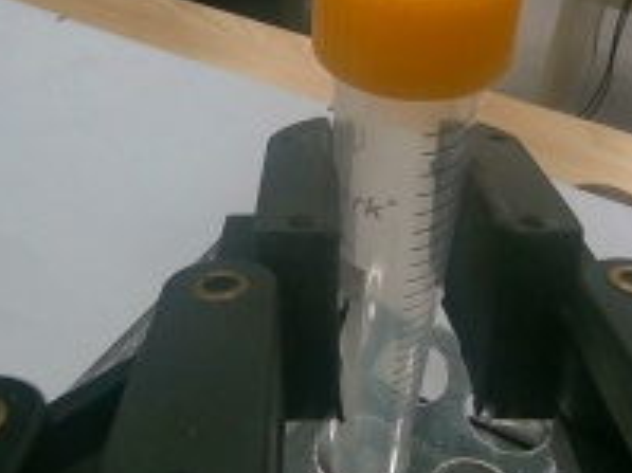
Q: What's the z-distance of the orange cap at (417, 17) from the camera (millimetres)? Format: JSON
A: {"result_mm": 56}
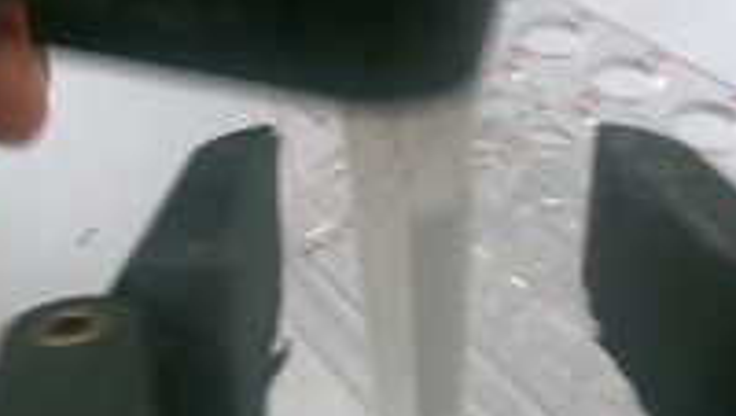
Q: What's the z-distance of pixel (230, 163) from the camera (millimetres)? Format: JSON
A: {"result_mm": 117}
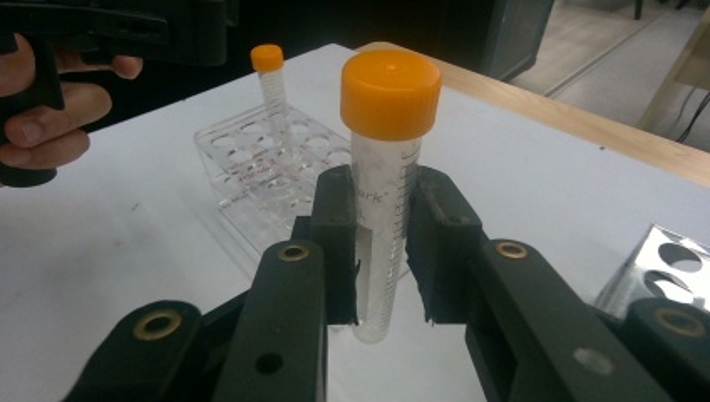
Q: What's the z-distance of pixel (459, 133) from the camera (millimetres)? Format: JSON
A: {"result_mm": 384}
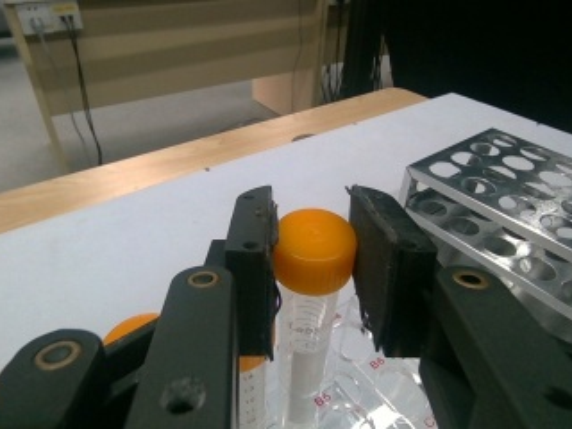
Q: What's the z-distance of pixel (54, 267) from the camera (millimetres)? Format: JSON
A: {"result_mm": 265}
